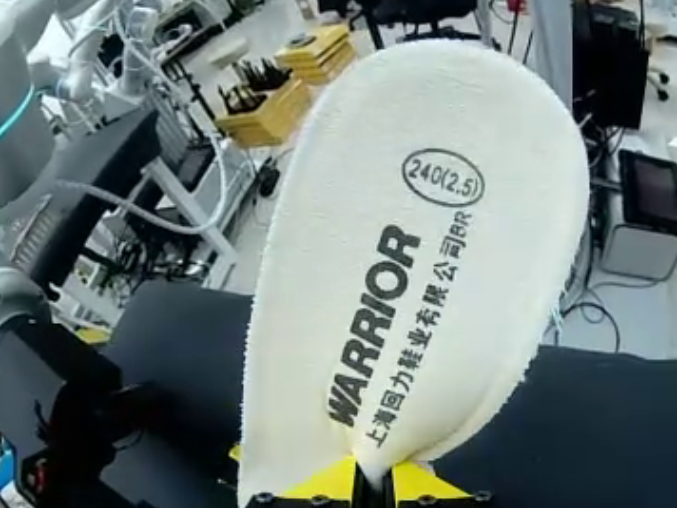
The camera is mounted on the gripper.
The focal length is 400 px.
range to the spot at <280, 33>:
359.3 cm
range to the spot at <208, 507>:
33.1 cm
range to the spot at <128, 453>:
40.5 cm
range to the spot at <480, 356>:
8.7 cm
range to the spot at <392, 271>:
8.9 cm
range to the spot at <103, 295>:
198.2 cm
